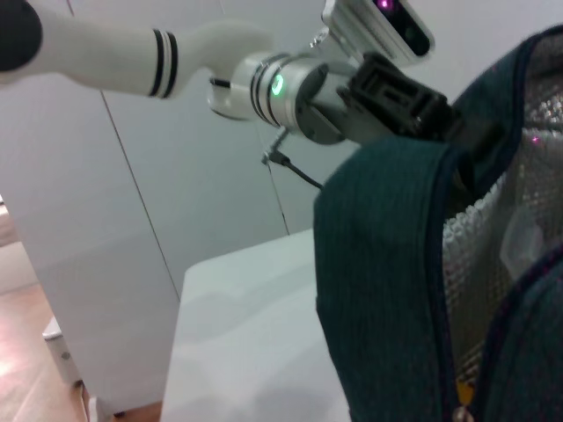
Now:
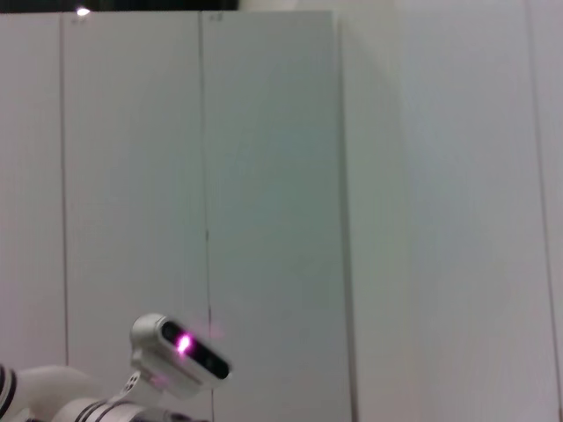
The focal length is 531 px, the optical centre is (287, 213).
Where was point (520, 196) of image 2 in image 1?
out of view
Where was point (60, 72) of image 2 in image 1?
out of view
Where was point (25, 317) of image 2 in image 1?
[75, 132]
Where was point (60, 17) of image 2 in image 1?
out of view
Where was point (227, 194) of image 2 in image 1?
out of view
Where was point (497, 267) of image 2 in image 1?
out of view
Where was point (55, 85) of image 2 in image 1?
out of view
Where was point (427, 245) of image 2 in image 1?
out of view
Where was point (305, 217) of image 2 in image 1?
out of view
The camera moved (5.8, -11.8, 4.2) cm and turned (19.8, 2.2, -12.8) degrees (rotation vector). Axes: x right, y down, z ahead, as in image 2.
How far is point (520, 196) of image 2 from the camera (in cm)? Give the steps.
Same point in image 1: out of view, so can't triangulate
Depth by eye ≈ 67.4 cm
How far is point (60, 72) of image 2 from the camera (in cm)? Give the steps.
Same point in image 1: out of view, so can't triangulate
Depth by eye ≈ 141.8 cm
